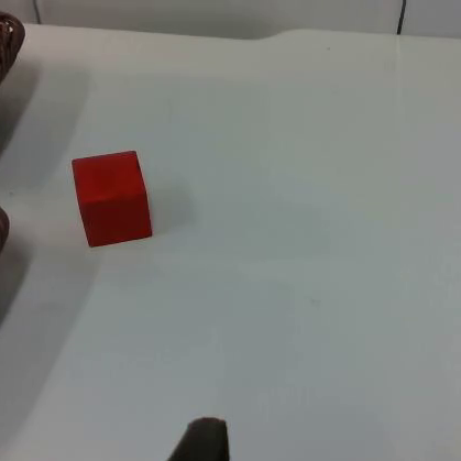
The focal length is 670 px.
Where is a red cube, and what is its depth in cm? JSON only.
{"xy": [111, 195], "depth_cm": 48.7}
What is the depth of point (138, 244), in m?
0.519
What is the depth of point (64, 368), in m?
0.446
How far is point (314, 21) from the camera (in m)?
0.725
